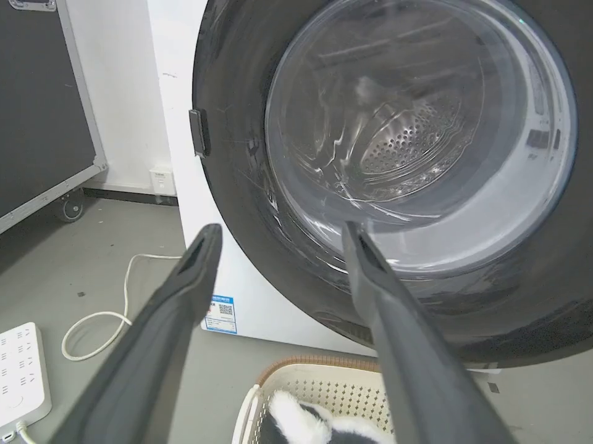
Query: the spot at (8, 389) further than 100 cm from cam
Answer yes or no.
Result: no
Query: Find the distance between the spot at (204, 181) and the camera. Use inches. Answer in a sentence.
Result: From where the picture was taken, the spot at (204, 181) is about 17.7 in away.
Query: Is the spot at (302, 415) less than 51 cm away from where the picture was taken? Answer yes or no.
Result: yes
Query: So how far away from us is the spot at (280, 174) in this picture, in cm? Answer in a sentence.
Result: The range from the camera to the spot at (280, 174) is 43.8 cm.
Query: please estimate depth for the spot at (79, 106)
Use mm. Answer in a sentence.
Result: The spot at (79, 106) lies at roughly 955 mm from the camera.
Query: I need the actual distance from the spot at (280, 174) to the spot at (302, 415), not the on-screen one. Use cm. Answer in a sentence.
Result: A straight line from the spot at (280, 174) to the spot at (302, 415) would be 33.1 cm long.
